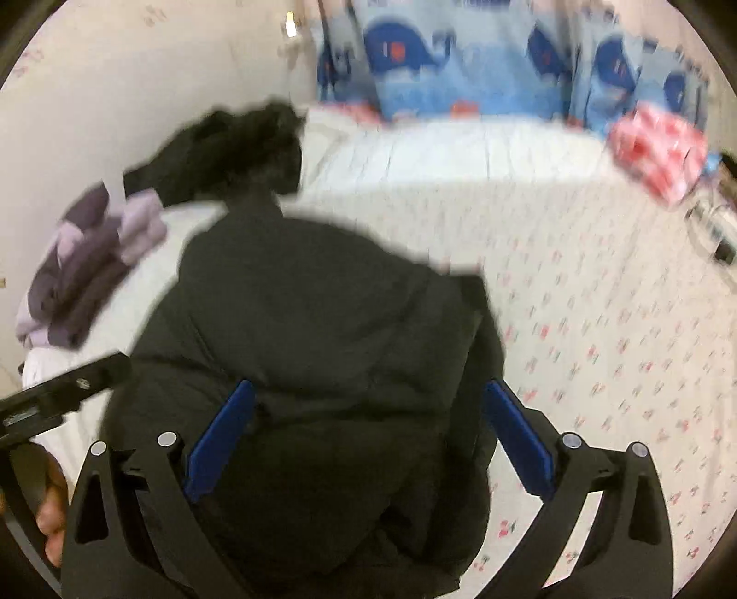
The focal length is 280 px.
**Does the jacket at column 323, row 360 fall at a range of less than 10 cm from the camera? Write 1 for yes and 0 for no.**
0

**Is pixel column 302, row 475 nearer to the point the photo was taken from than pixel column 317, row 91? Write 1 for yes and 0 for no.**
1

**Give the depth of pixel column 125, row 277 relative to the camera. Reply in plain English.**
The camera is 35.3 cm from pixel column 125, row 277.

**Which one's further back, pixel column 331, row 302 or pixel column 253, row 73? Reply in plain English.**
Looks like pixel column 253, row 73.

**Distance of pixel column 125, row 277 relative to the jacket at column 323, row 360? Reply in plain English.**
About 45.7 cm.

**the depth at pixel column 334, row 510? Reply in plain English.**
Around 9.6 cm.

